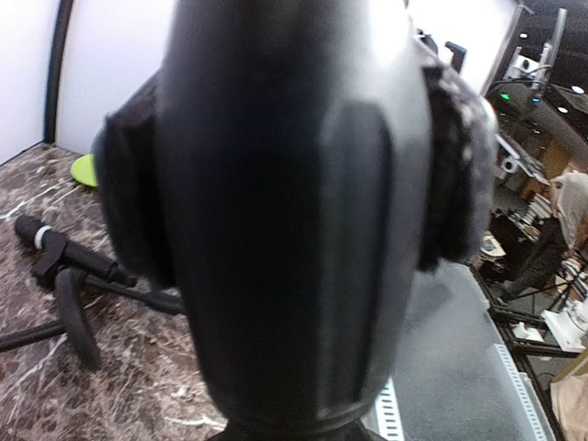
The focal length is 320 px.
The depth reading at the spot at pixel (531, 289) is 290.9cm.
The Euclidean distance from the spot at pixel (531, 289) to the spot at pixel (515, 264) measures 56.8cm.
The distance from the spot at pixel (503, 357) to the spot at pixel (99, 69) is 114.5cm.
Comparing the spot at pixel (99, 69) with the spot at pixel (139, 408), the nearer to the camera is the spot at pixel (139, 408).
